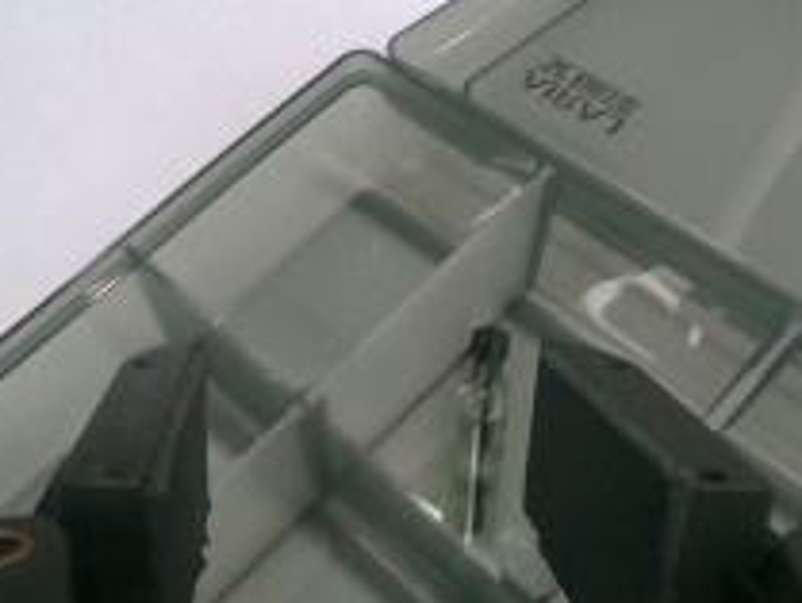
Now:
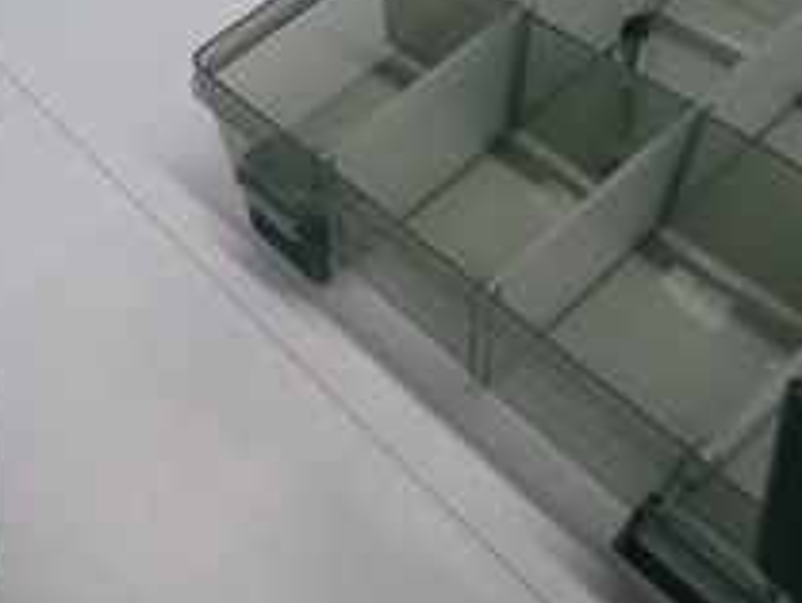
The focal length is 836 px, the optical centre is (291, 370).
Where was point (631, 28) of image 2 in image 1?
[478, 346]
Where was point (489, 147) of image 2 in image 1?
[299, 518]
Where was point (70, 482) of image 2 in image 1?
out of view
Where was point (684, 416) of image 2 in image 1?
out of view
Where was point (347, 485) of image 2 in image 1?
out of view
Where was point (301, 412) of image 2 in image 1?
out of view
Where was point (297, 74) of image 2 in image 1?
[30, 427]
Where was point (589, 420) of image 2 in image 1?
out of view
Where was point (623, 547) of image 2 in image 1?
out of view
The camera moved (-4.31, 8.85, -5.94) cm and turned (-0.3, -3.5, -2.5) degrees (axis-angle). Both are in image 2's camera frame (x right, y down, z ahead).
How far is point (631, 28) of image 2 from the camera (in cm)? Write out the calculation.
Same point in image 1: (478, 346)
Lens distortion: small
Without the rotation = (478, 346) rotated by (0.3, 3.5, 2.5) degrees = (533, 351)
Shift in y = 351 − 28 = 323 px
Pixels from centre = 351 − 370 = -19 px
Depth = (focal length × move down − pixels from centre × move ahead) / shift = (836 × 8.85 − (-19) × (-5.94)) / 323 = (7398.6 − 112.86) / 323 = 7285.74 / 323 = 22.6 cm
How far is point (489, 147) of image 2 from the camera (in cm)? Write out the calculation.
Same point in image 1: (299, 518)
Lens distortion: small
Without the rotation = (299, 518) rotated by (0.3, 3.5, 2.5) degrees = (344, 515)
Shift in y = 515 − 147 = 368 px
Pixels from centre = 515 − 370 = 145 px
Depth = (focal length × move down − pixels from centre × move ahead) / shift = (836 × 8.85 − 145 × (-5.94)) / 368 = (7398.6 − (-861.3)) / 368 = 8259.9 / 368 = 22.4 cm
